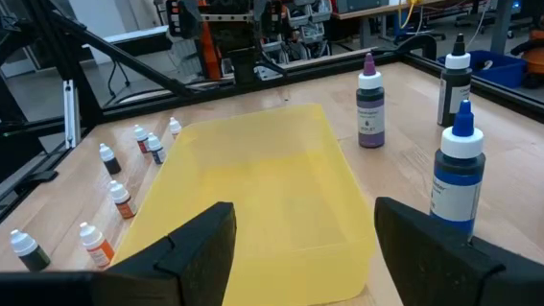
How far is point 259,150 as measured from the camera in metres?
0.415

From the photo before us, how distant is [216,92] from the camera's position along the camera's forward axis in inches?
27.63

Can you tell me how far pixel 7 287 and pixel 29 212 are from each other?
492 millimetres

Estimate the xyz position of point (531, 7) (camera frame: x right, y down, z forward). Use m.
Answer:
(2.652, -1.494, 3.114)

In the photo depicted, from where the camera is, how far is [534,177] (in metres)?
0.303

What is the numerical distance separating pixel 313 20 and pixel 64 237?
80.82 inches

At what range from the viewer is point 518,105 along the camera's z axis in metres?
0.416

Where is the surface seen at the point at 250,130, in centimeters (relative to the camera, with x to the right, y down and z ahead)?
(-2.7, -2.9, 40.5)

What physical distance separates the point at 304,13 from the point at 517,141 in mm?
1953

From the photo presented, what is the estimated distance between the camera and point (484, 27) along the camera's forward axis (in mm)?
3486

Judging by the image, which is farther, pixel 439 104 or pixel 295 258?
pixel 439 104

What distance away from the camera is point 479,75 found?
226.6cm

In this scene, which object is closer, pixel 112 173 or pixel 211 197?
pixel 211 197

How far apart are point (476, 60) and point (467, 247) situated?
302.8cm

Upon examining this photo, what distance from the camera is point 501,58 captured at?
2.394m

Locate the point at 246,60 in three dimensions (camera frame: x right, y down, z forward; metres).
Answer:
(-0.057, -0.202, 0.683)

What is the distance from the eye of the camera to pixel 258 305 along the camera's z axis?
0.227 m

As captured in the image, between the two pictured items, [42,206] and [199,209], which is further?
[42,206]

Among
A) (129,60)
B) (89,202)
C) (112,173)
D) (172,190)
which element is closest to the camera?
(172,190)

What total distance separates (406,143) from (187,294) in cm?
39.6

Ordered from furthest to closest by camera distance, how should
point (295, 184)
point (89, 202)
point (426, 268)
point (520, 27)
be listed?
point (520, 27) > point (89, 202) > point (295, 184) > point (426, 268)

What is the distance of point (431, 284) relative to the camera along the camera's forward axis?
73 millimetres

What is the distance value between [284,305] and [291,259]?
0.053 m
